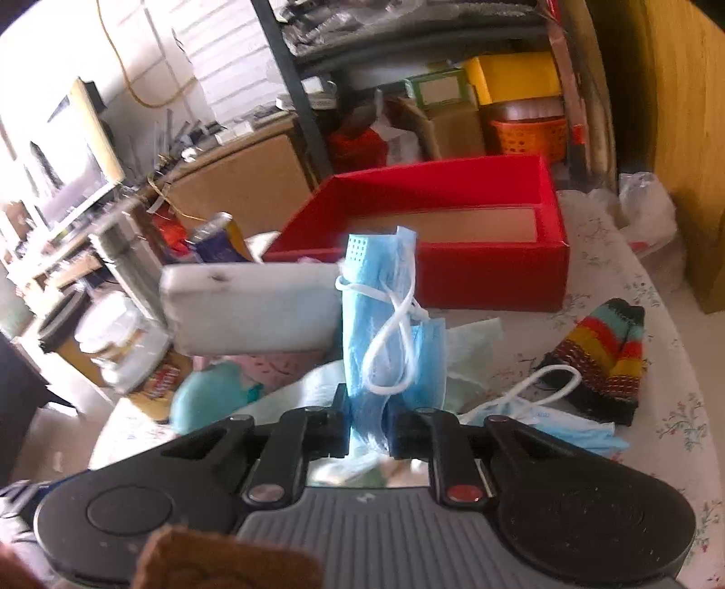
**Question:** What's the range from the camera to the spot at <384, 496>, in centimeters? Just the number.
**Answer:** 5.6

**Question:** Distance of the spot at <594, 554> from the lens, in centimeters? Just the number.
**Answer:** 3.3

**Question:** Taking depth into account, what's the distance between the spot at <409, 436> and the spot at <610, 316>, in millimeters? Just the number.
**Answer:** 177

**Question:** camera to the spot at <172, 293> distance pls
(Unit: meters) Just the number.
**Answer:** 0.152

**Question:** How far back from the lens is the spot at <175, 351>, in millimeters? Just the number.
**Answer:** 270

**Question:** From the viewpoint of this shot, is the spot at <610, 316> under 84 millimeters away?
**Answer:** No

